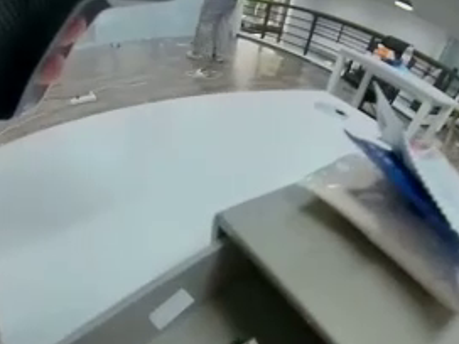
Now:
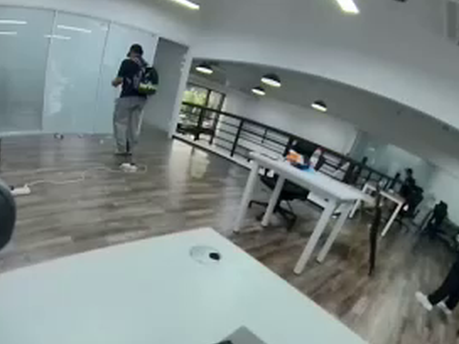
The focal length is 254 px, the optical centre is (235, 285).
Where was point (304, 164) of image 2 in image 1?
[395, 60]
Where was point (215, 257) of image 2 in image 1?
[340, 113]
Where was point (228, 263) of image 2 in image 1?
[354, 121]
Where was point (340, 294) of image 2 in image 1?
hidden
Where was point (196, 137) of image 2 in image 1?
[262, 35]
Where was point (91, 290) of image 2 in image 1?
[229, 120]
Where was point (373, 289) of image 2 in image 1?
hidden
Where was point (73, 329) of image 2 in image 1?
[221, 145]
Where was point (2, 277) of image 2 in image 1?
[126, 109]
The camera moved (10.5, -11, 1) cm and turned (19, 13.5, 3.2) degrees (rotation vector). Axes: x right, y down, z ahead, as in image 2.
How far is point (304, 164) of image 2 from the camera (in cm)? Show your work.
In image 1: (395, 60)
Lens distortion: too large to triangulate
Estimated depth ~ 199.9 cm
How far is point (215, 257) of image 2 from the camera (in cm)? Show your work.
In image 1: (340, 113)
Lens distortion: too large to triangulate
Estimated depth ~ 47.9 cm
